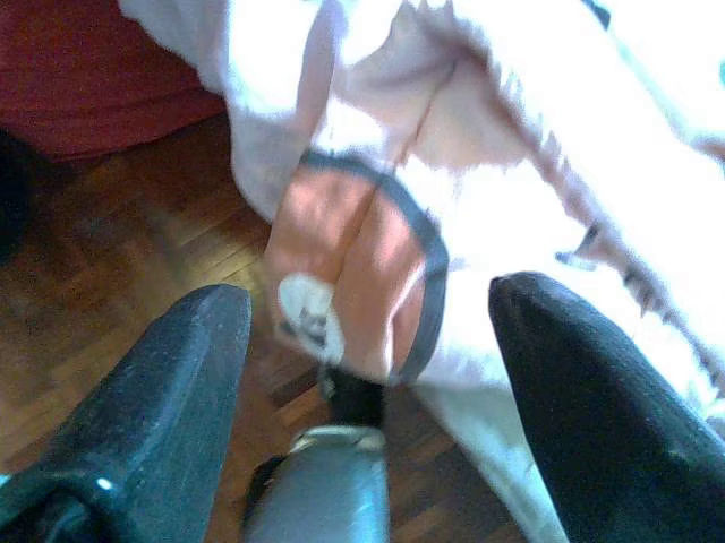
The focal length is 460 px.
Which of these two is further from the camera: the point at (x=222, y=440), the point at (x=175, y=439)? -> point at (x=222, y=440)
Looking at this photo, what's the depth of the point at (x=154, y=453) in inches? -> 2.2
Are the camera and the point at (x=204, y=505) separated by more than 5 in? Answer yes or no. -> no
